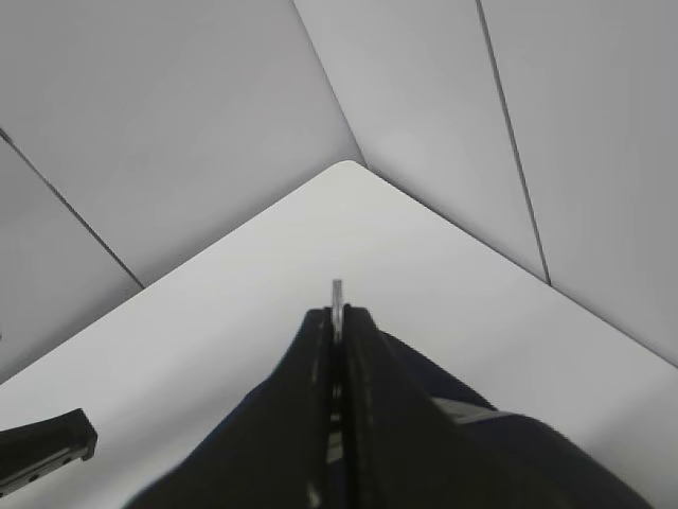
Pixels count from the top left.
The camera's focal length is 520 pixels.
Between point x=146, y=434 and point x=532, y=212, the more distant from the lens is point x=146, y=434.
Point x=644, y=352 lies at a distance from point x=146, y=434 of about 17.4 in.
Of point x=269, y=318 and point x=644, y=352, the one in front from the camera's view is point x=644, y=352.
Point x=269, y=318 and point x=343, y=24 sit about 12.7 in from each other.
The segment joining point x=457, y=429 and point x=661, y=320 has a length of 12.9 in.
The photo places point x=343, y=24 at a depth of 21.7 in.
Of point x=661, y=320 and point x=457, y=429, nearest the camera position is point x=457, y=429.
